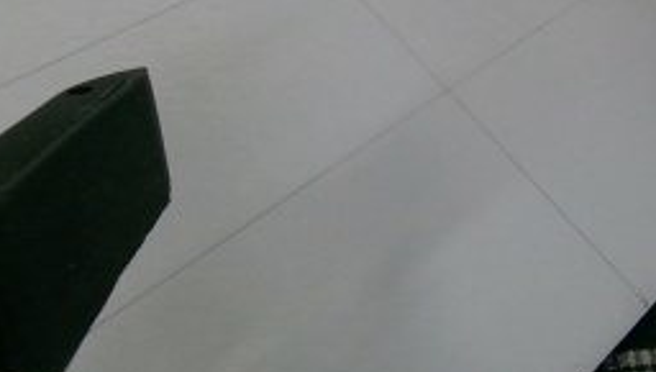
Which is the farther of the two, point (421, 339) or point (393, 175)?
point (393, 175)

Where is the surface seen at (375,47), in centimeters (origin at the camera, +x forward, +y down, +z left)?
(22.4, -5.7, -2.0)

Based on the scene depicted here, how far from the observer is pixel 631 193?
0.667ft

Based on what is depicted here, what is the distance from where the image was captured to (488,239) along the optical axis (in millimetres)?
194

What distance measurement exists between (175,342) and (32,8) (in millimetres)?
140

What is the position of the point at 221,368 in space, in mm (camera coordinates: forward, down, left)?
(175, 54, 31)

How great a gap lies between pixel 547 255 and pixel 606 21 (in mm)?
119

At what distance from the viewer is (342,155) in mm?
204

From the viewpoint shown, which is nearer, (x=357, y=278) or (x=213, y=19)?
(x=357, y=278)

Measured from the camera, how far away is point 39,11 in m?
0.223

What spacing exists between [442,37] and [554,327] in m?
0.122

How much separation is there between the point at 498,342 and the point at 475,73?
106 mm

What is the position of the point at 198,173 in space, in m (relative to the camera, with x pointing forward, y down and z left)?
(0.199, -0.005, 0.044)

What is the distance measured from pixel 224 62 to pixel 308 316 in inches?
3.98

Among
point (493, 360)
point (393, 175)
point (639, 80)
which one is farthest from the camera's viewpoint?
point (639, 80)

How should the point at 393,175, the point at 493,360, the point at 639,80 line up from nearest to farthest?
1. the point at 493,360
2. the point at 393,175
3. the point at 639,80

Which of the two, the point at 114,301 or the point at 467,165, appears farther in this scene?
the point at 467,165

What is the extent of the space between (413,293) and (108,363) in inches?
3.68

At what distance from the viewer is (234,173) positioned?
7.86 inches

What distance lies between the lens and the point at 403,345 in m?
0.179

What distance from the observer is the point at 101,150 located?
7.7 cm

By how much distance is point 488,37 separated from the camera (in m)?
0.229

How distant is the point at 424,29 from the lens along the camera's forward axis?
229 millimetres
